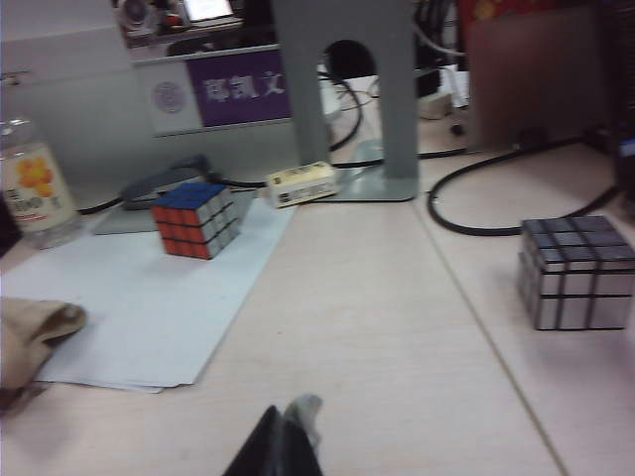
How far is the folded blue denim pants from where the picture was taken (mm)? This photo doesn't show any folded blue denim pants.
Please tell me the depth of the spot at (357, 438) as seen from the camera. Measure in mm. Roughly 249 mm.
